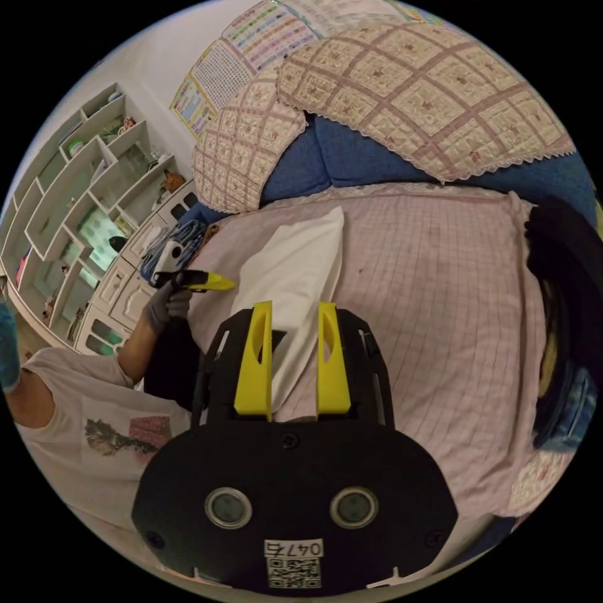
Looking through the camera, the surface at <431, 248> is about 265 mm away.
As far as I can tell, the surface at <408, 431> is 159 mm from the camera.
From the camera's viewpoint, the closer of the surface at <303, 199> and the surface at <281, 232> is the surface at <281, 232>.
In camera coordinates, the surface at <229, 376> has a depth of 69 mm.
